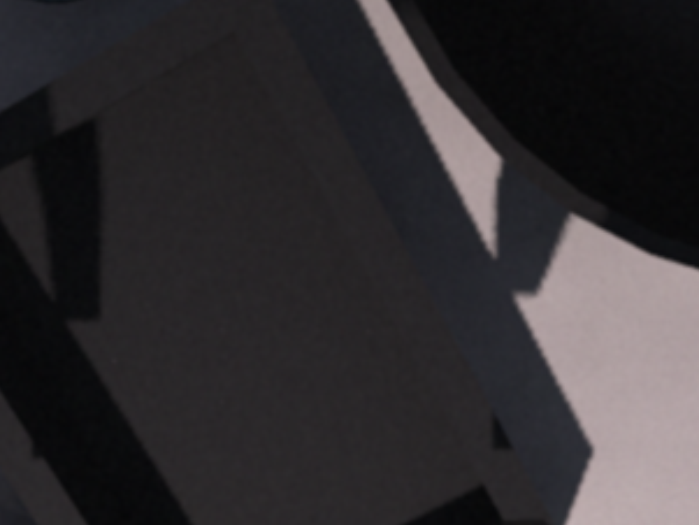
**Looking at this photo, what's the depth of the tray near (212, 379)? I need it in meters.**
Depth: 0.194 metres.

**Which of pixel (644, 319) and pixel (491, 101) is at the front, depth-wise?**
Looks like pixel (491, 101).

**How far does pixel (244, 337) lie from the point of view of this shot? I need it in meters.**
I'd estimate 0.193 metres.

**What distance separates pixel (291, 212) from the camera? I need it in meters.**
I'd estimate 0.189 metres.

**how far apart the tray near (212, 379) and pixel (244, 337)
I need it in meters.**
Estimated: 0.010 metres.

**Tell me if pixel (419, 63) is nearer to the camera than 0.4 metres. Return a boolean.**
True

**Between pixel (491, 101) and pixel (644, 319), what's the distance? I need it in meters.**
The distance is about 0.072 metres.

